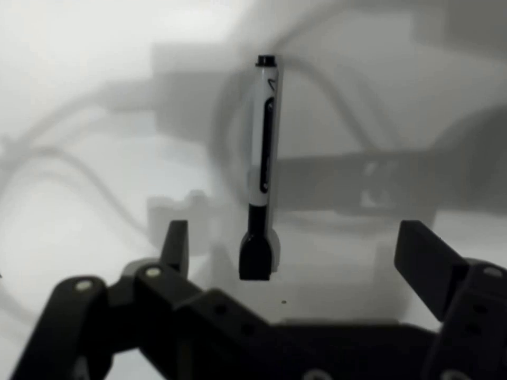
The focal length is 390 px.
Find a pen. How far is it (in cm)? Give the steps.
Location: (263, 138)
Edge pixels: (255, 279), (261, 55)
Size in pixels = sqrt((261 - 255)^2 + (279 - 55)^2) = 224 px
True size ≈ 12.2 cm
Distance from the camera = focal length * true size / size in pixels = 390 * 12.2 / 224 = 21.2 cm
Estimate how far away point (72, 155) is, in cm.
20.4
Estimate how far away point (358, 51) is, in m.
0.186
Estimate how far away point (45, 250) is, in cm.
22.4
